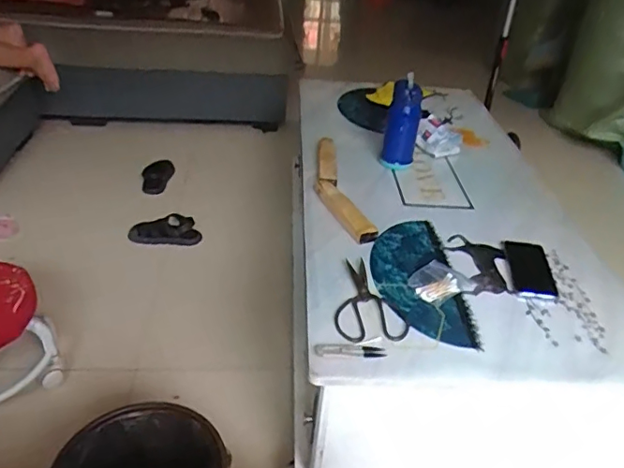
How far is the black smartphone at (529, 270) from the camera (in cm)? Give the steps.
Edge pixels: (503, 242), (556, 298)
Physical span parallel to the image plane: about 14.7 cm
Apparent span = sqrt((556 - 503)^2 + (298 - 242)^2) = 77 px
Focal length: about 530 px
Distance from the camera = focal length * physical span / apparent span = 530 * 14.7 / 77 = 101.2 cm
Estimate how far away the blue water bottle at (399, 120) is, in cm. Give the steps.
Edge pixels: (411, 71), (395, 169)
Physical span parallel to the image plane: about 23.4 cm
Apparent span = sqrt((411 - 395)^2 + (169 - 71)^2) = 99 px
Distance from the camera = focal length * physical span / apparent span = 530 * 23.4 / 99 = 125.3 cm
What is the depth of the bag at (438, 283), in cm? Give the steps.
Edge pixels: (421, 267), (471, 293)
Physical span parallel to the image plane: about 9.9 cm
Apparent span = sqrt((471 - 421)^2 + (293 - 267)^2) = 56 px
Distance from the camera = focal length * physical span / apparent span = 530 * 9.9 / 56 = 93.7 cm
